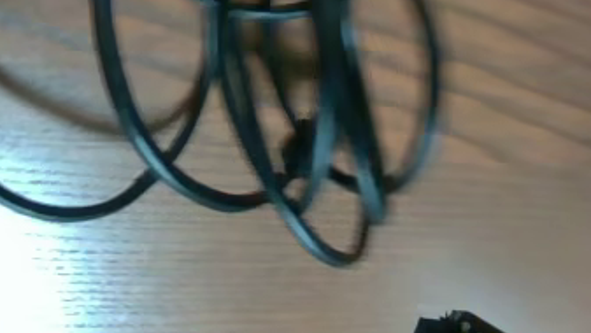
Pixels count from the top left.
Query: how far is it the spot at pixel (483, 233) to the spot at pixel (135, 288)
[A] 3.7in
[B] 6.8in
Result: B
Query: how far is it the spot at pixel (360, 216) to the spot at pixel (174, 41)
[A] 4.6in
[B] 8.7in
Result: A
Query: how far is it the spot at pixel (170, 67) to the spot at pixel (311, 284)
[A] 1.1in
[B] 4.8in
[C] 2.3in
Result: B
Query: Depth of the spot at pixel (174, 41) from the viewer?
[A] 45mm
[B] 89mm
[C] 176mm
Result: C
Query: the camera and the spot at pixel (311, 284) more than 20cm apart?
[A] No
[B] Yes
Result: B
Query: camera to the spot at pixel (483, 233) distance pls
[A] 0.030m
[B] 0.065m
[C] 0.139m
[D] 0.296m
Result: D
